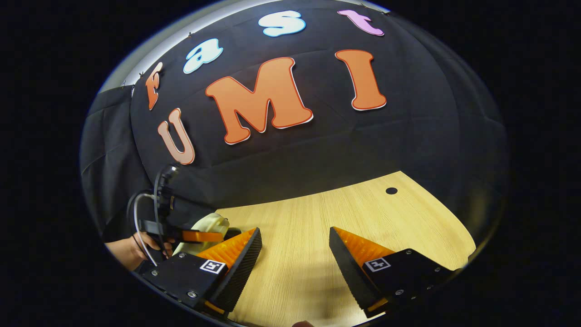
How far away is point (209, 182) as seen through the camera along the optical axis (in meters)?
0.661

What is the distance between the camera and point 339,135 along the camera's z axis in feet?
1.697

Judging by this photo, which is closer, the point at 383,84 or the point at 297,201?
the point at 383,84

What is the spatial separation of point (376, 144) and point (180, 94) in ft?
2.999

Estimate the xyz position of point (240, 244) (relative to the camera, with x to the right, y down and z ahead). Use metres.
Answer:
(-0.046, 0.079, 0.110)

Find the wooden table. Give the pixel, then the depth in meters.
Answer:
(317, 254), 0.365 meters

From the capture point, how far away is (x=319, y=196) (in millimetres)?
657

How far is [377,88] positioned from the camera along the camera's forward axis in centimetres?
41.2

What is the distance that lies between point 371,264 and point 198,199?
2.957ft

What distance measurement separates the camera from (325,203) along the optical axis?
0.597 m

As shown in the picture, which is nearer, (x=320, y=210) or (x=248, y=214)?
(x=320, y=210)

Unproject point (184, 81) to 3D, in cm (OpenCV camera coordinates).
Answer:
(-49.0, -44.9, 41.5)

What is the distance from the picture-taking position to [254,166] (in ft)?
1.986

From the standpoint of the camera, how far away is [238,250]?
0.097m

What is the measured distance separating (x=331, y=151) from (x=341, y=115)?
164mm

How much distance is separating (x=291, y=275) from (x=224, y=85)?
0.769 m

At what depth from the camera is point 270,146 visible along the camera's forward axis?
1.811 feet

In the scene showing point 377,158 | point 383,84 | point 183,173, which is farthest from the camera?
point 183,173
